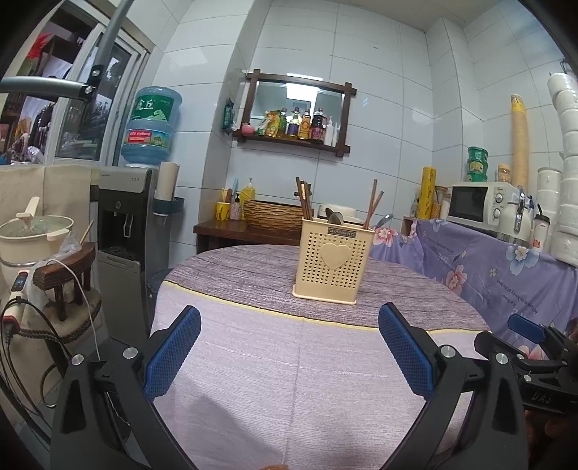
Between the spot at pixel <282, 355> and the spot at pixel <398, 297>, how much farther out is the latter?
approximately 23.1 centimeters
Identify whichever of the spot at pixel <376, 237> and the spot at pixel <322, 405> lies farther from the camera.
the spot at pixel <376, 237>
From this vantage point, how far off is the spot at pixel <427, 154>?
approximately 137.3 centimeters
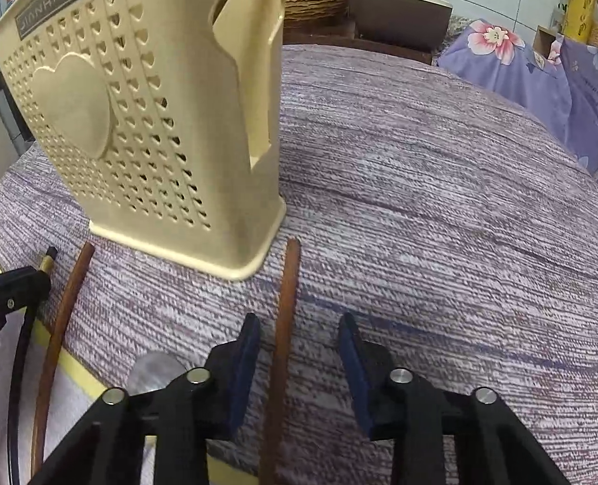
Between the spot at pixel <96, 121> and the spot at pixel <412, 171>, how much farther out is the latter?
approximately 11.9 centimeters
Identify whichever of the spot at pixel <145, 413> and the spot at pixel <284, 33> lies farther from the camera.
the spot at pixel <284, 33>
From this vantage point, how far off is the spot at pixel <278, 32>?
approximately 9.0 centimeters
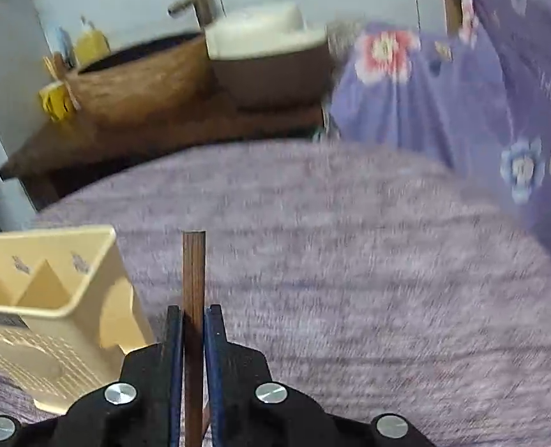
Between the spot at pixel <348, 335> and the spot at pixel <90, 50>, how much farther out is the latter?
approximately 68.2 centimeters
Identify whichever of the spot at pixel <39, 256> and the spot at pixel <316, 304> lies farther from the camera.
the spot at pixel <316, 304>
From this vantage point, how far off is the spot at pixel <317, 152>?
approximately 56.9 centimeters
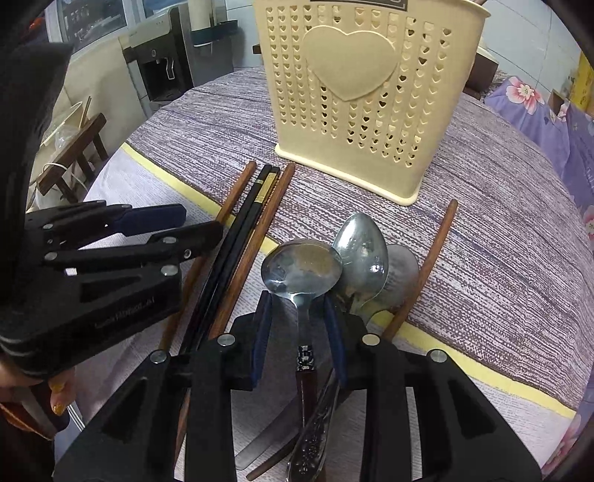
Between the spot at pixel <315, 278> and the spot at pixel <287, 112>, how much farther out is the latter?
approximately 3.9 centimeters
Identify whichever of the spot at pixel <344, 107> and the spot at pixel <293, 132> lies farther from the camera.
the spot at pixel <293, 132>
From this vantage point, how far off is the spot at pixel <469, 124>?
approximately 25.1 centimeters
